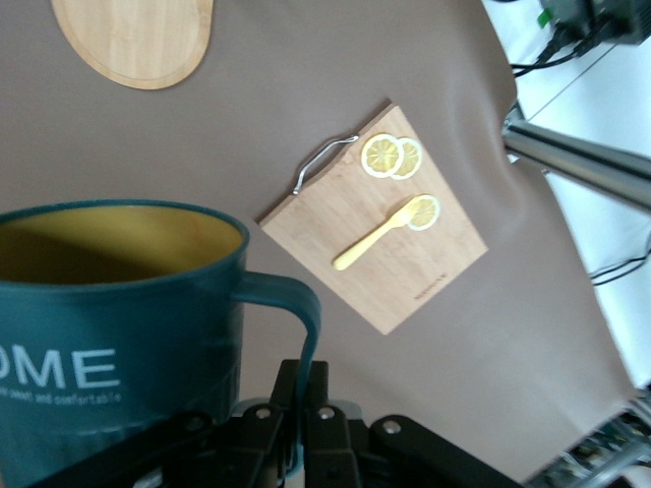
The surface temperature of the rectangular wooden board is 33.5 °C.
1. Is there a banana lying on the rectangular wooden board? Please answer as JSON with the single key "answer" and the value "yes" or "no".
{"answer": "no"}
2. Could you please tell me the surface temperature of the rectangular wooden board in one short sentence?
The surface temperature of the rectangular wooden board is 33.5 °C.
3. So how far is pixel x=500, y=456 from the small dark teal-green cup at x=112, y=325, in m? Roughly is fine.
approx. 1.40 m
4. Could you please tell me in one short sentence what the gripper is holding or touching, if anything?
The gripper is holding a dark teal mug by its handle.
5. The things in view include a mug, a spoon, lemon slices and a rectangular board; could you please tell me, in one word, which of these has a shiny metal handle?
Board
